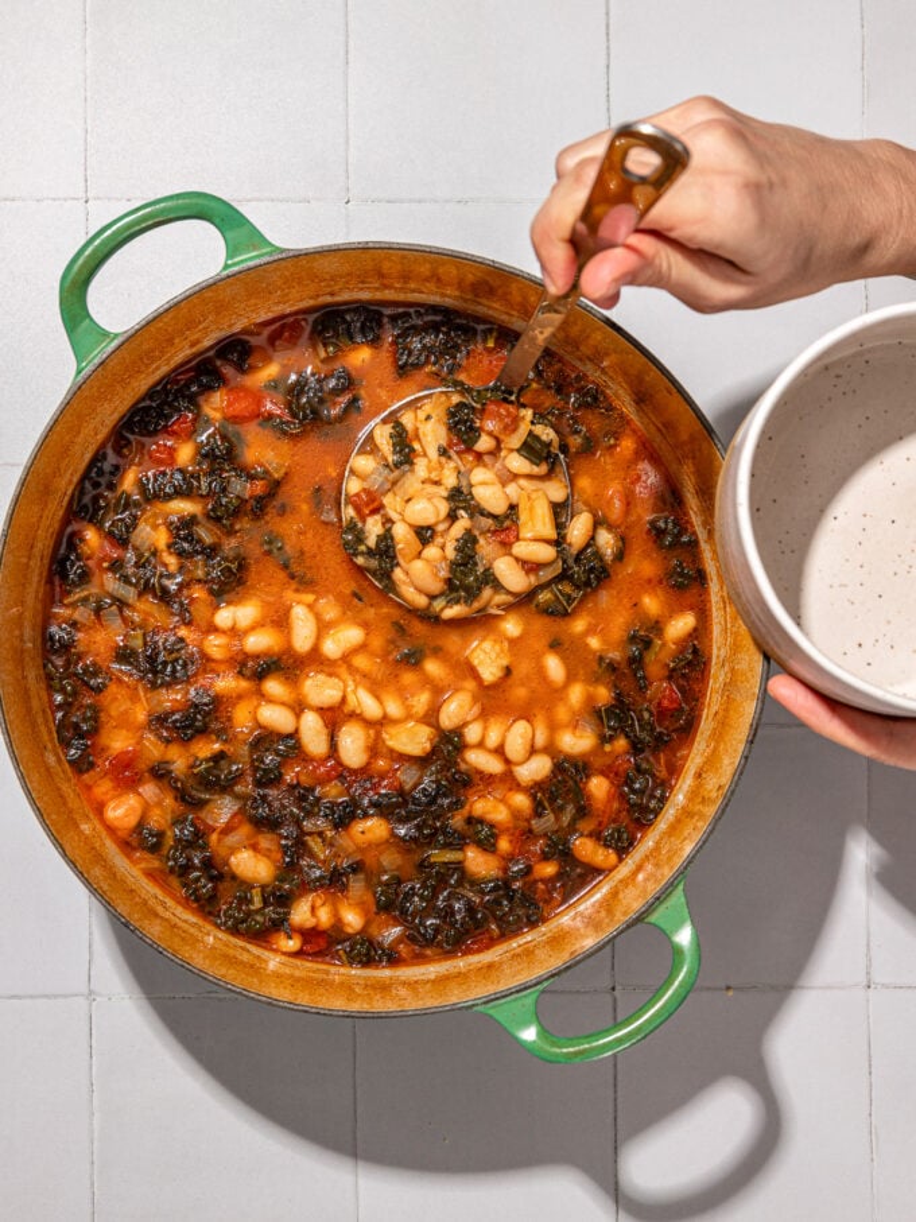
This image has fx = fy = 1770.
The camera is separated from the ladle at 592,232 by 605 mm.
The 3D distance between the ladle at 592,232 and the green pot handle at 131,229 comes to 195 mm.
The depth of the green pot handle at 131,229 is 691 mm.
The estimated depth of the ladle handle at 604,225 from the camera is 608 mm.
